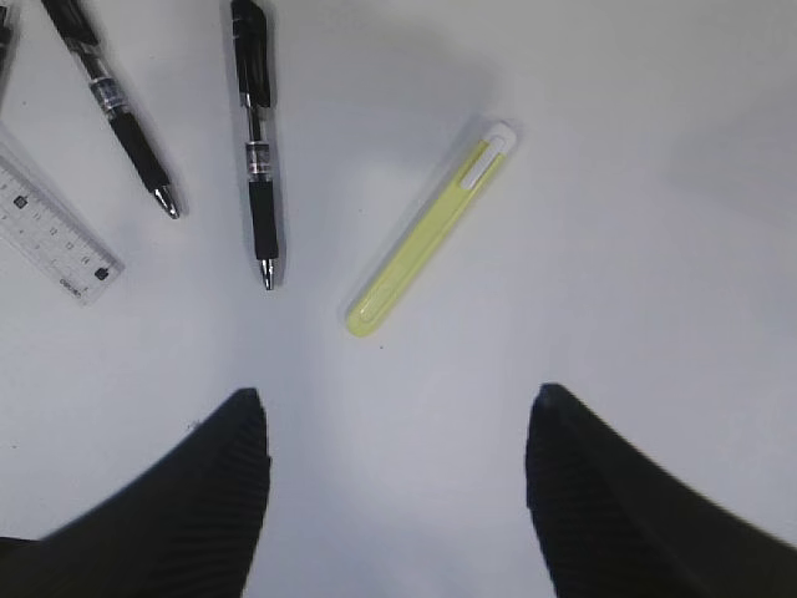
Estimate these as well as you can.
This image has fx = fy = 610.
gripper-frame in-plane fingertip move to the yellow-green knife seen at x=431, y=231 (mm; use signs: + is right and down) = (21, 33)
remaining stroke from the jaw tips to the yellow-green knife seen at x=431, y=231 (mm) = 186
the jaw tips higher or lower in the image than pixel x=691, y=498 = higher
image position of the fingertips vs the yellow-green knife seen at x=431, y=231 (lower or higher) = lower
